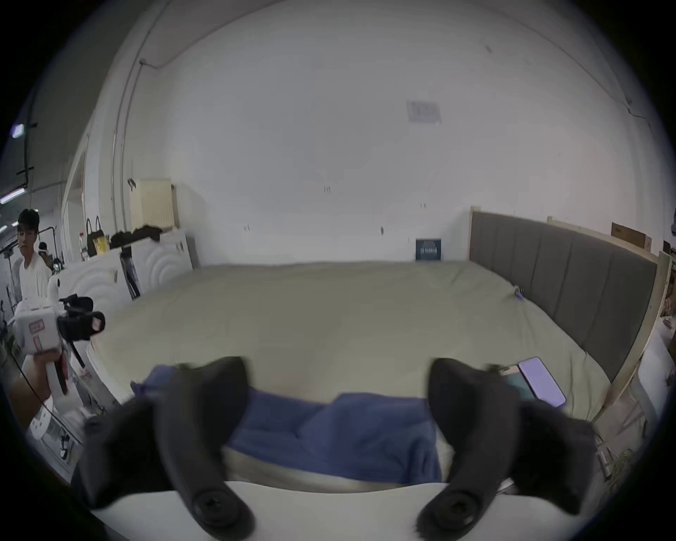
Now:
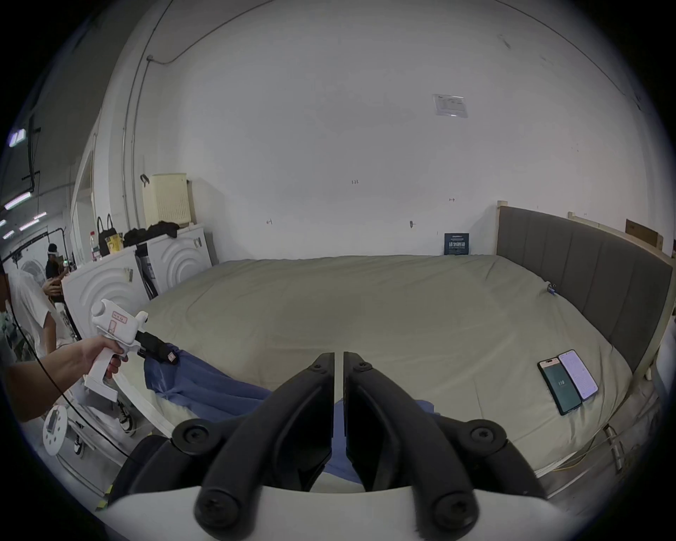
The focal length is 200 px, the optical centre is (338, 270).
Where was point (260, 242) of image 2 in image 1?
[239, 248]
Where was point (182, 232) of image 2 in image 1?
[165, 236]
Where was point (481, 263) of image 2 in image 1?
[450, 269]
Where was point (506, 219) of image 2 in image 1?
[478, 225]
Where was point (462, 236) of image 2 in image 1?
[434, 242]
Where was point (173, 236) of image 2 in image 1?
[156, 239]
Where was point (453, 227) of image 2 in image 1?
[425, 232]
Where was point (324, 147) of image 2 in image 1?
[299, 156]
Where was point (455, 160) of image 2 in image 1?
[427, 167]
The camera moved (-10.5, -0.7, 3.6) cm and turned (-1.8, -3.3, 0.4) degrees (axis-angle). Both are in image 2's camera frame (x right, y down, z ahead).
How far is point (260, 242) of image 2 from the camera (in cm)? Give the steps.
In image 1: (239, 248)
Lens distortion: too large to triangulate
Estimated depth ~ 144.1 cm
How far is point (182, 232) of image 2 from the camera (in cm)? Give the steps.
In image 1: (165, 236)
Lens distortion: too large to triangulate
Estimated depth ~ 116.2 cm
